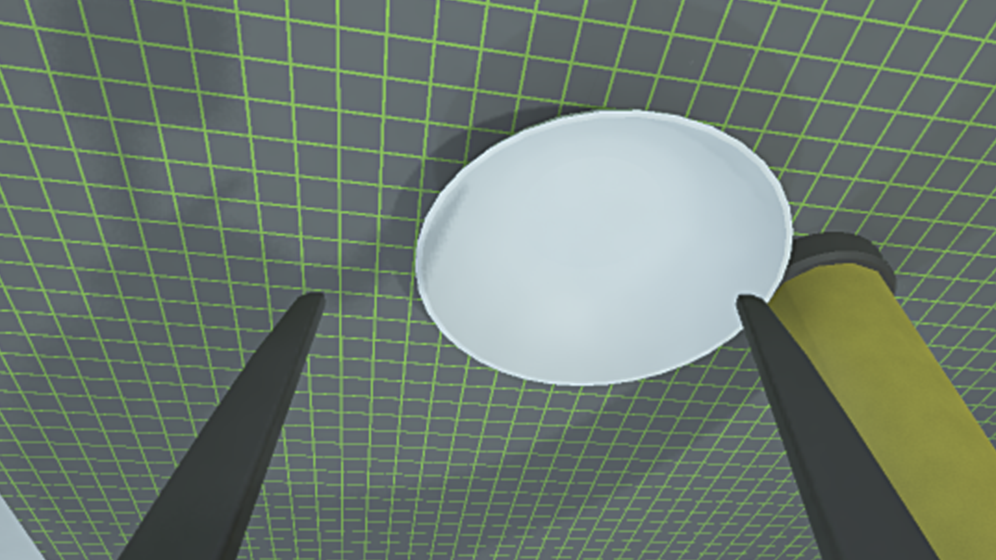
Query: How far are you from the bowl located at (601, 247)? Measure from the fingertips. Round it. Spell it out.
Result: Twenty-four centimetres.
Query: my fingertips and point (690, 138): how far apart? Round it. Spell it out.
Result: Nineteen centimetres.
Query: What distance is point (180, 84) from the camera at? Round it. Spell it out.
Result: Twenty-nine centimetres.
